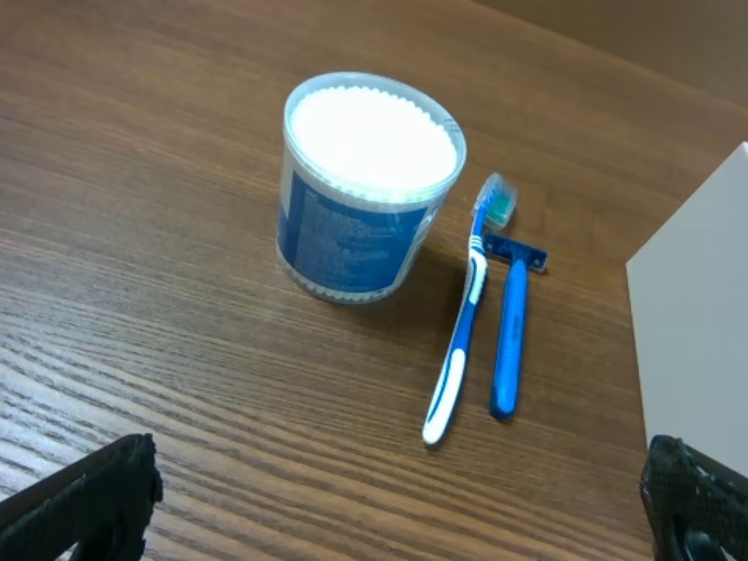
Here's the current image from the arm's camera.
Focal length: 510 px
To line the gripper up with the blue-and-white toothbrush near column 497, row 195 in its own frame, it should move 2.4 inches to the right and 0.9 inches down.
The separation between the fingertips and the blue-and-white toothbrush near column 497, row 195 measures 10.4 inches.
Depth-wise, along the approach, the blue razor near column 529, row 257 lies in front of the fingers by 8.3 inches.
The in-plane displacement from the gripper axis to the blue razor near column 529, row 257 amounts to 3.0 inches to the right and 2.0 inches down.
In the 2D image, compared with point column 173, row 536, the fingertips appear higher.
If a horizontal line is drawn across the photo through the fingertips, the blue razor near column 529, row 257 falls above it.
